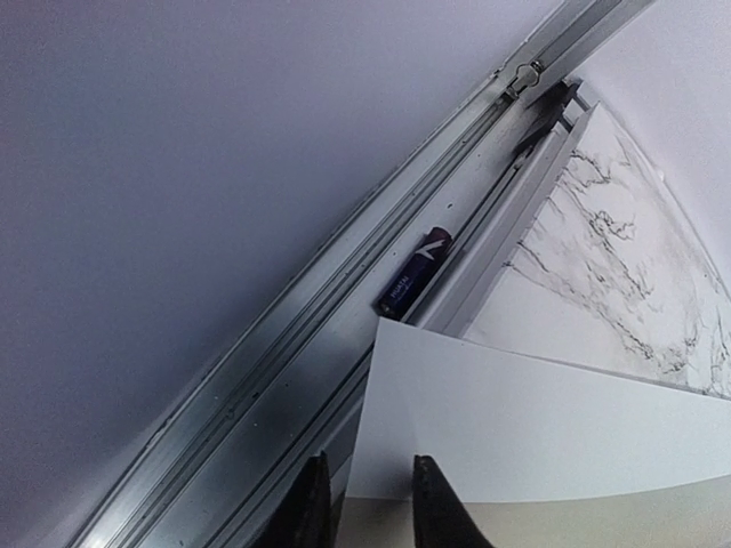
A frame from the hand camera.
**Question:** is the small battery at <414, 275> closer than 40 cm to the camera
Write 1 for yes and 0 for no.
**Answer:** 1

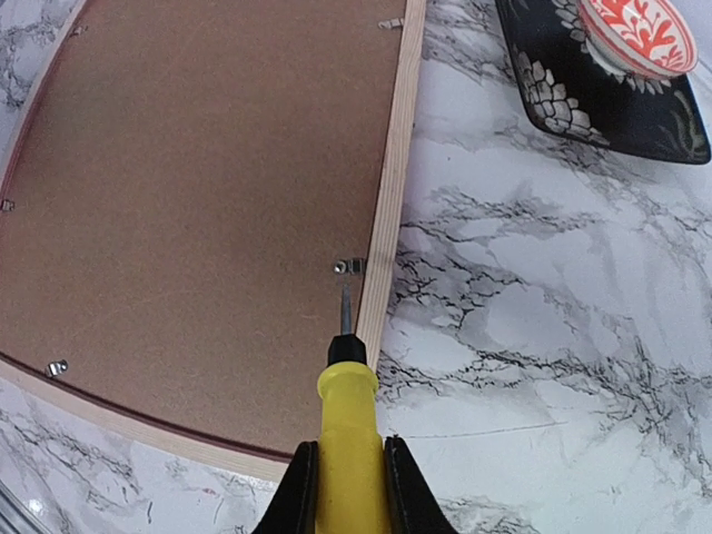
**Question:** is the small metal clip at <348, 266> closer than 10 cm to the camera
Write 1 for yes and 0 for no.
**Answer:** 0

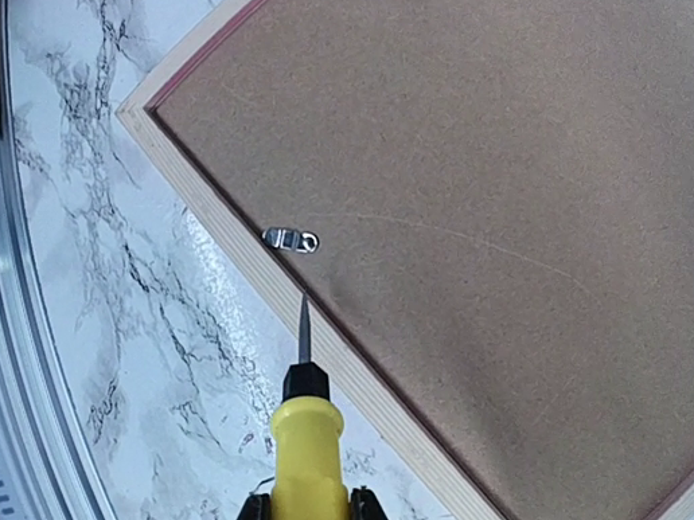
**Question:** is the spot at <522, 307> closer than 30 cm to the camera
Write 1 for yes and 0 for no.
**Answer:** 1

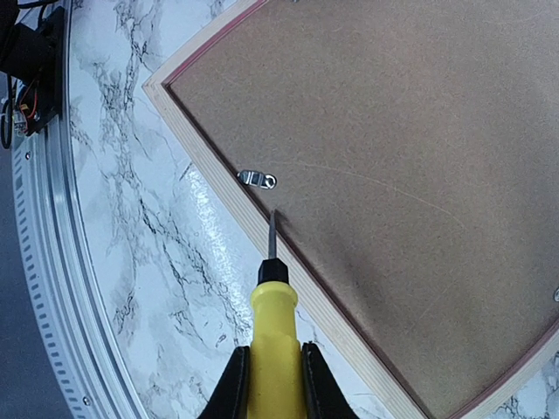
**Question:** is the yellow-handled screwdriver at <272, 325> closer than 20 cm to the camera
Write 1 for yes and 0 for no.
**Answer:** 1

